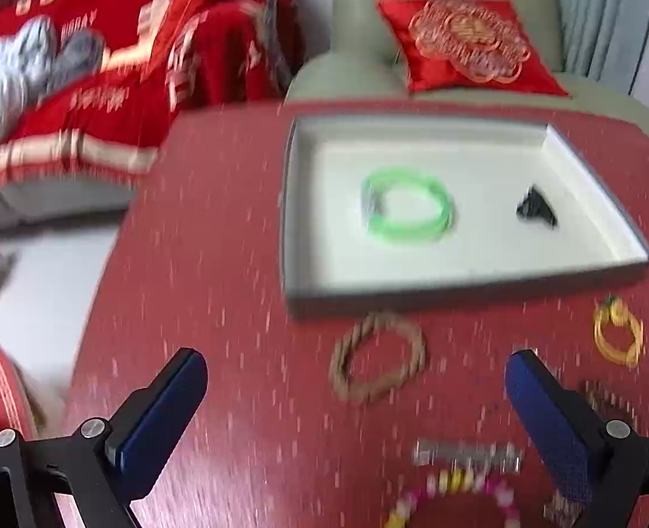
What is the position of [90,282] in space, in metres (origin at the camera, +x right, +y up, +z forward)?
(-0.693, -0.061, 0.903)

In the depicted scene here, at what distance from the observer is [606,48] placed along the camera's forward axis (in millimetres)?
720

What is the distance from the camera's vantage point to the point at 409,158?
0.337 metres

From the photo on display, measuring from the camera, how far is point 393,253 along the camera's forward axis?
262 mm

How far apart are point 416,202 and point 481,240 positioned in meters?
0.065

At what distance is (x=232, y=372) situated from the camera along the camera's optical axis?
207 millimetres

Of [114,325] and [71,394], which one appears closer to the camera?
[71,394]

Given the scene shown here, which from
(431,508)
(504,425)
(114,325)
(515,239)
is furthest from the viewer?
(515,239)

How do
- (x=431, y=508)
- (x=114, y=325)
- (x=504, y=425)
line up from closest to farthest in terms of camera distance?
(x=431, y=508), (x=504, y=425), (x=114, y=325)

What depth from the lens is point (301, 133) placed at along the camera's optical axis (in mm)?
333

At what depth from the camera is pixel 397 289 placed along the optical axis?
0.204 metres

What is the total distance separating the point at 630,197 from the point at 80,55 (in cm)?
143.5

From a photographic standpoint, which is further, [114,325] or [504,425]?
[114,325]

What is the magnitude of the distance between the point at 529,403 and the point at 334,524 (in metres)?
0.125

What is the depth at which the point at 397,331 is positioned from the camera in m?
0.218

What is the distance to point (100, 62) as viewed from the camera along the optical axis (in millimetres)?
892

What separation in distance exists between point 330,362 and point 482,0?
101.0 cm

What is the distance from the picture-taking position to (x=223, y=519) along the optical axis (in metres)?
0.150

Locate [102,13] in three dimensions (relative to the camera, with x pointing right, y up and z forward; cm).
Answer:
(-81.1, 85.3, 85.5)

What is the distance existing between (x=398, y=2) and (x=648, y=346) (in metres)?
0.906

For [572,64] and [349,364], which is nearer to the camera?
[349,364]

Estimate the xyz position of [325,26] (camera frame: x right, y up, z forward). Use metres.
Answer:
(-0.013, 0.899, 1.157)

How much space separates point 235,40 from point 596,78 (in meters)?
1.087
